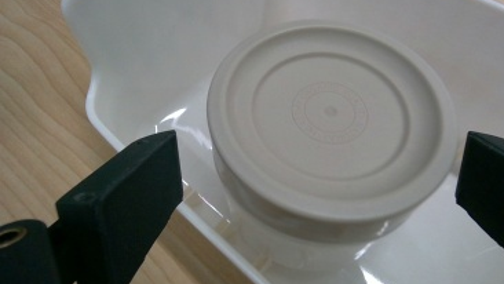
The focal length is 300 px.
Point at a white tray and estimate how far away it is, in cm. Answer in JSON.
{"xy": [161, 14], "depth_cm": 15.4}
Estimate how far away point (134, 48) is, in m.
0.151
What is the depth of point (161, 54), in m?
0.167
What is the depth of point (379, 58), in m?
0.111
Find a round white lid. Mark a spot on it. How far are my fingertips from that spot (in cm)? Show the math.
Where the fingertips would meet: at (315, 142), depth ~ 11.2 cm
Round white lid: at (331, 113), depth ~ 10.0 cm
Forward = object depth - fingertip depth = 10.0 - 11.2 = -1.2 cm
Right of the fingertips ~ 0.4 cm
Down from the fingertips ~ -1.0 cm
Distance = sqrt(forward**2 + right**2 + down**2) = sqrt((-1.2)**2 + 0.4**2 + (-1.0)**2) = 1.6 cm
